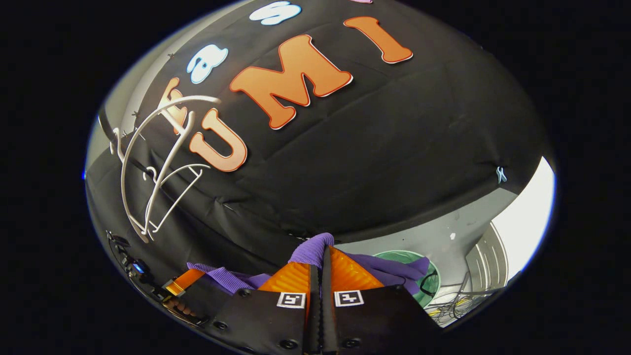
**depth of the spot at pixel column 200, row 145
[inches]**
About 23.3 in from the camera.

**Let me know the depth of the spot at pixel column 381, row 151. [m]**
The camera is 0.629 m from the spot at pixel column 381, row 151.

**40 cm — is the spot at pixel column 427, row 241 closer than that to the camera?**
Nope.

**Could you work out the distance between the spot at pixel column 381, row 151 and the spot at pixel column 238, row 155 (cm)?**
Somewhere around 62.6 cm.

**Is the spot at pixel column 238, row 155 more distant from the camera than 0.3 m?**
Yep.

